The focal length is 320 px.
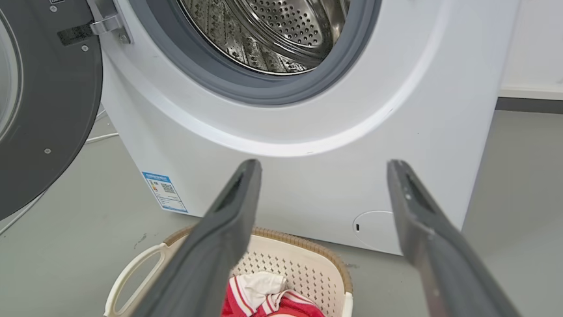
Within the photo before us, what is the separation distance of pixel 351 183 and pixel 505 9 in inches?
11.72

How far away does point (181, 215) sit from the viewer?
0.785m

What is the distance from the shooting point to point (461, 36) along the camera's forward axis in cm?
30.2

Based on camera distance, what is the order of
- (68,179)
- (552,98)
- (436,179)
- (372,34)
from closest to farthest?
1. (372,34)
2. (436,179)
3. (552,98)
4. (68,179)

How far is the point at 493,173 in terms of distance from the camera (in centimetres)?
71.6

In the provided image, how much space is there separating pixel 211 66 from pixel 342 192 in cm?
28.0

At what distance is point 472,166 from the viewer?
0.391 metres

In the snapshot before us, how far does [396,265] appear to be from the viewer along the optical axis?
581 millimetres

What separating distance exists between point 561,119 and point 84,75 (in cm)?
110.7

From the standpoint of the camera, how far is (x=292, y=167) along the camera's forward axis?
51.4 centimetres

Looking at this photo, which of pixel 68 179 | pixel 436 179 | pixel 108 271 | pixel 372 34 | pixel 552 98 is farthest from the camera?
pixel 68 179

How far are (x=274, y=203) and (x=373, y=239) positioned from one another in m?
0.187

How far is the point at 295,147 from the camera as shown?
0.499 m

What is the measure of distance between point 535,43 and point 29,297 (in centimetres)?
129.9

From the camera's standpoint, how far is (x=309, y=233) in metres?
0.615

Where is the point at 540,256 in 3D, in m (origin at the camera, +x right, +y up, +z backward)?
(0.470, -0.179, -0.537)

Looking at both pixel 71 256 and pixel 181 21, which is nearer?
pixel 181 21

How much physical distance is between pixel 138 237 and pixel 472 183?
0.684 meters

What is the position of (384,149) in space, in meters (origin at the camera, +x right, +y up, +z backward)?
(0.140, 0.013, -0.425)

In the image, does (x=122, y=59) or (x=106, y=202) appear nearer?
(x=122, y=59)

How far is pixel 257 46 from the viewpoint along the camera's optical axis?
798mm

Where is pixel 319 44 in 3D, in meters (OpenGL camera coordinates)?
(0.093, 0.279, -0.778)

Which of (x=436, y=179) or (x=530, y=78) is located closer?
(x=436, y=179)
